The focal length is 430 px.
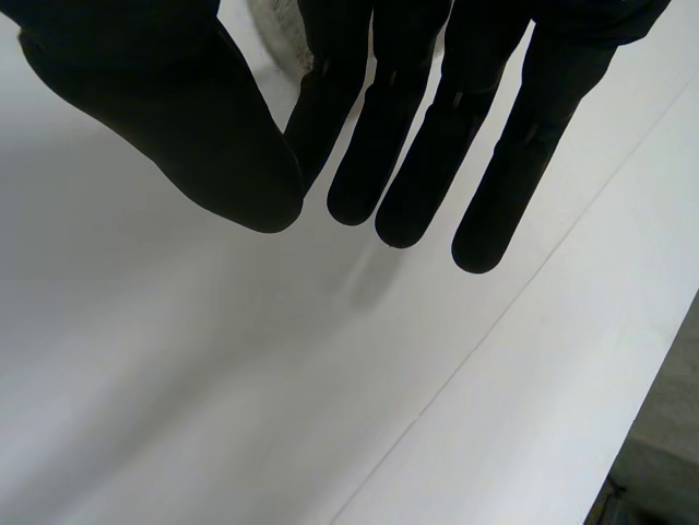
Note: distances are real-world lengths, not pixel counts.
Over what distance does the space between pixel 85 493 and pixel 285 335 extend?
0.09 metres

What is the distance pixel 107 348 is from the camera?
0.492 feet

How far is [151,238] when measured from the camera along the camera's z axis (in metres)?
0.16

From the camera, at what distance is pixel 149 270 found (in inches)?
6.25

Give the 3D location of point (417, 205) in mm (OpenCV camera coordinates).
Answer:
(22, -16, 131)

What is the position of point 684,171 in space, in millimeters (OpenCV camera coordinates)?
(284, -74, 358)

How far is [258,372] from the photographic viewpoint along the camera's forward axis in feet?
0.57

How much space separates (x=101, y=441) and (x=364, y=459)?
0.10m

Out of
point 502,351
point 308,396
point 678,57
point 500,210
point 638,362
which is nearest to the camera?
point 500,210

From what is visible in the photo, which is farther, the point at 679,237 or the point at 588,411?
the point at 679,237

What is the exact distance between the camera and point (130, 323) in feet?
0.51

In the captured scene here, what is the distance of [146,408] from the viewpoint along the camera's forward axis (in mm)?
154

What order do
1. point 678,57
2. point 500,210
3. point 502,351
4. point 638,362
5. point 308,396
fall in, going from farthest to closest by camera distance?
point 678,57
point 638,362
point 502,351
point 308,396
point 500,210

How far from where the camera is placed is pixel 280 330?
178 mm

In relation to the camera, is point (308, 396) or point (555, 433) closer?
point (308, 396)

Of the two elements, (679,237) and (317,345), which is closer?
(317,345)

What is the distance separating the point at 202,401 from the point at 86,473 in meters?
0.04

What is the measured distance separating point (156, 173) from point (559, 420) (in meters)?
0.25

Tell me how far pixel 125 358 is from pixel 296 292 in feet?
0.22

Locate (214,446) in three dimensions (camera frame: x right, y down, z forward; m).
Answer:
(-0.050, 0.071, 0.163)

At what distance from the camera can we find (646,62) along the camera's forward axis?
1.138 ft

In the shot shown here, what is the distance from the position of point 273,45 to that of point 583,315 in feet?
0.78

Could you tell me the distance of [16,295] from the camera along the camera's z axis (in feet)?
0.47
